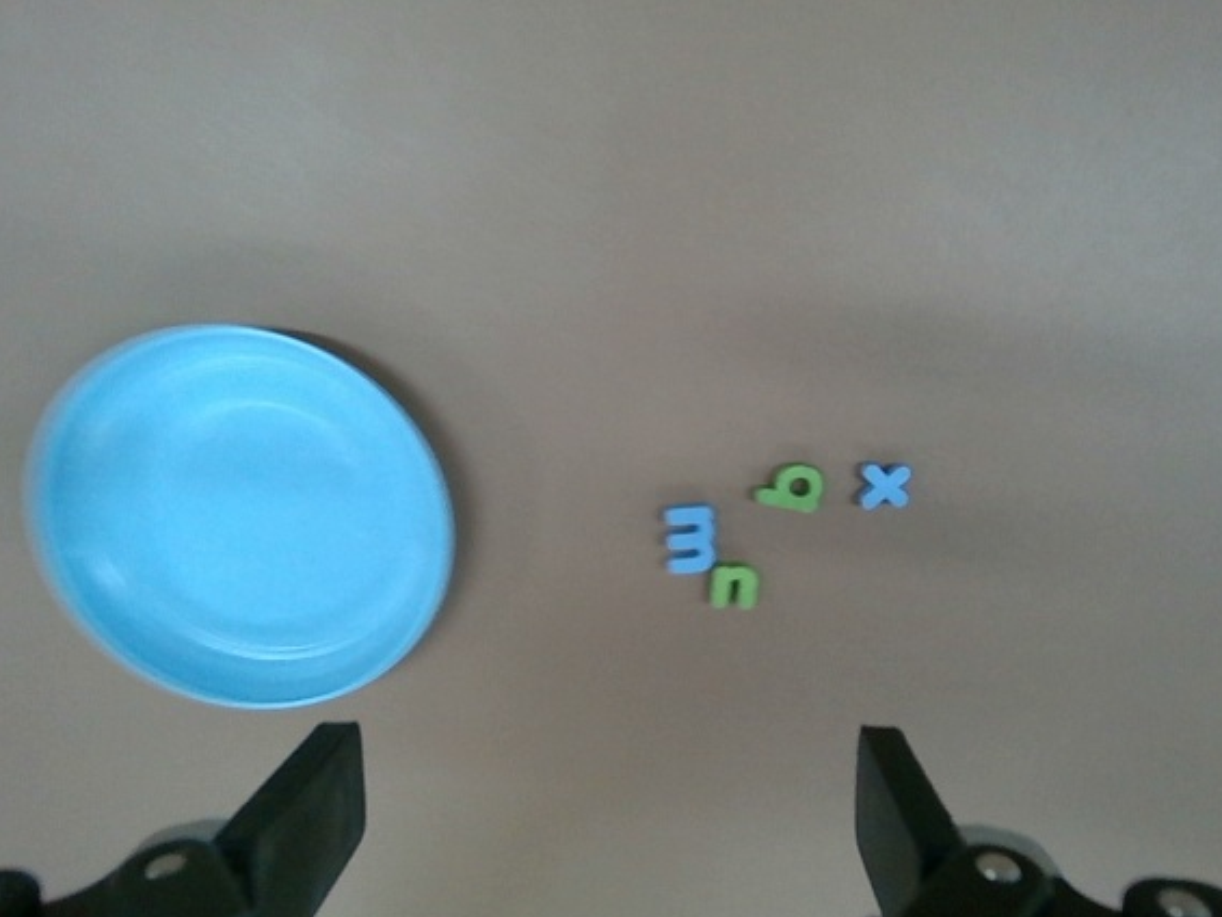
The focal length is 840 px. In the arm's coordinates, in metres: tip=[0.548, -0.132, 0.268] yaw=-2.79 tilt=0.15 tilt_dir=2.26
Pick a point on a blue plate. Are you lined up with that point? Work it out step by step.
Blue plate: at (243, 513)
Spot straight below the gripper: (613, 454)
Gap right in the picture ≈ -0.190 m
Gap up in the picture ≈ -0.024 m
Picture right, in the arm's axes = (cos(yaw), sin(yaw)) = (cos(-2.79), sin(-2.79)) = (-0.939, -0.344)
Picture up, in the arm's axes = (-sin(yaw), cos(yaw)) = (0.344, -0.939)
Move = gap right × picture right + gap up × picture up = -0.190 × (-0.939, -0.344) + (-0.024) × (0.344, -0.939) = (0.170, 0.088) m
Goal = tip + move = (0.548, -0.132) + (0.170, 0.088) = (0.718, -0.044) m
Length of the move = √(0.170² + 0.088²) = 0.191 m
Lined up (within 0.02 m)? 0.191 ≥ 0.02, so no
